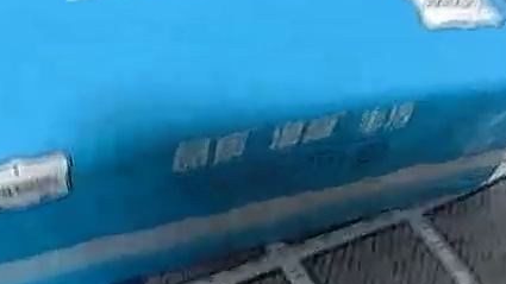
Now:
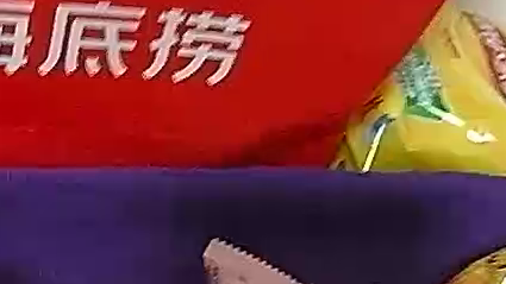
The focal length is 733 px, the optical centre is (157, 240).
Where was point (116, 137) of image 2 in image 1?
out of view
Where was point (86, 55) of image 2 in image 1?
out of view
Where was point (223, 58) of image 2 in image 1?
out of view
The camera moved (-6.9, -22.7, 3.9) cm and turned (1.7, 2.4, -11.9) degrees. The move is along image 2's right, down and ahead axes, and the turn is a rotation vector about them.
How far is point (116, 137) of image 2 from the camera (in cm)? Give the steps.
Match in image 1: out of view, so can't triangulate
Depth by eye ≈ 24.6 cm
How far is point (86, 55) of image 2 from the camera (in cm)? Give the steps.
Match in image 1: out of view, so can't triangulate
Depth by eye ≈ 21.4 cm
